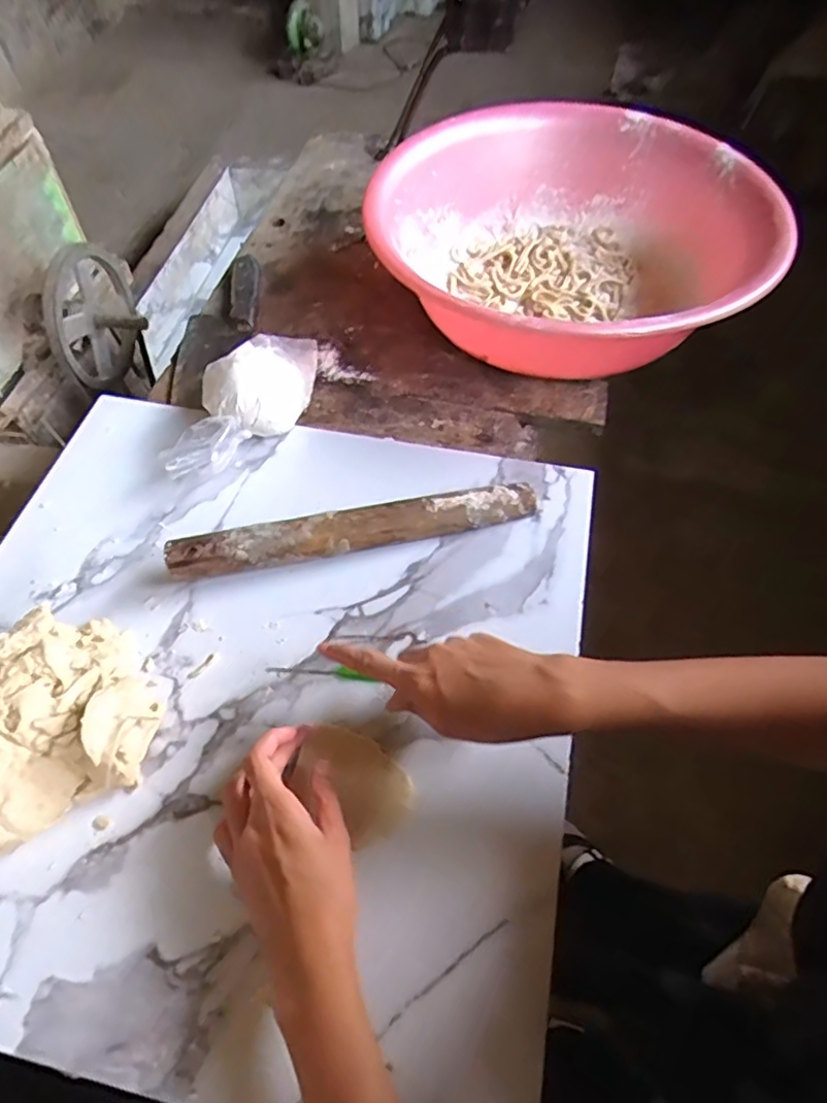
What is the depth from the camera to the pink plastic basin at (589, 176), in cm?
67.0
